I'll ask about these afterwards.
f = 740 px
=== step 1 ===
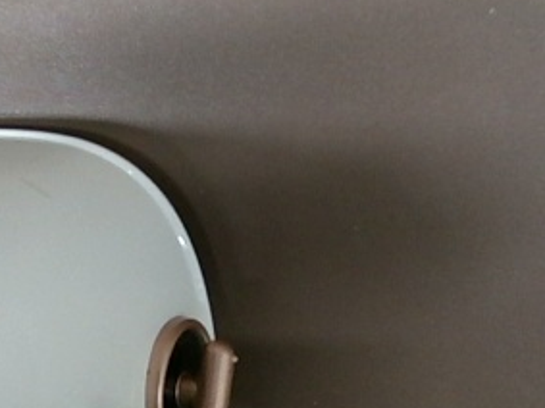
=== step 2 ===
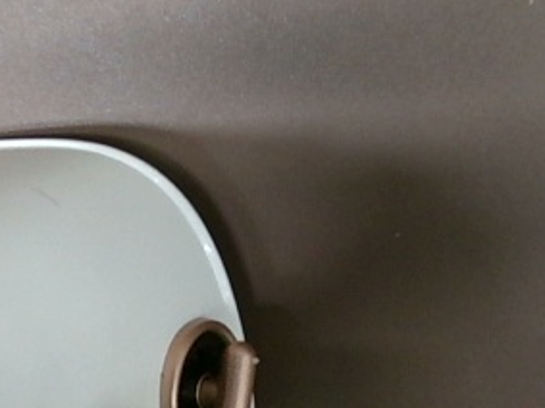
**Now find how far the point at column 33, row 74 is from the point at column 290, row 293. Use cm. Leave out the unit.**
10.9

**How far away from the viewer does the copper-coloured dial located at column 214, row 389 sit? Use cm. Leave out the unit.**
18.9

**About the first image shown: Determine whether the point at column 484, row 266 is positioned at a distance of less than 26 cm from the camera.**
yes

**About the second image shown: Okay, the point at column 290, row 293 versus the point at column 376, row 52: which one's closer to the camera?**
point at column 376, row 52

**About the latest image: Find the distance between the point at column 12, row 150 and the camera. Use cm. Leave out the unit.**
22.9

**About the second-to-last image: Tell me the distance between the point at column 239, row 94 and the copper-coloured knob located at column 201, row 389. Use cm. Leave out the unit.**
8.4

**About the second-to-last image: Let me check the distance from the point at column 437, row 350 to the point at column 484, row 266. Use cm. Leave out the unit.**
3.0

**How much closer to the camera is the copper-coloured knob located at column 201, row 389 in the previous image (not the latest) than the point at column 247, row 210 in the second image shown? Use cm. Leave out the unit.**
3.6

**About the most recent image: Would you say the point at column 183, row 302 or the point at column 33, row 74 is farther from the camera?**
point at column 33, row 74

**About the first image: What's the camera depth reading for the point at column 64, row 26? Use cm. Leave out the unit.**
22.6

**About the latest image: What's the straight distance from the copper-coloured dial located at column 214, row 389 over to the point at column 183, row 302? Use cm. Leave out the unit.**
2.4

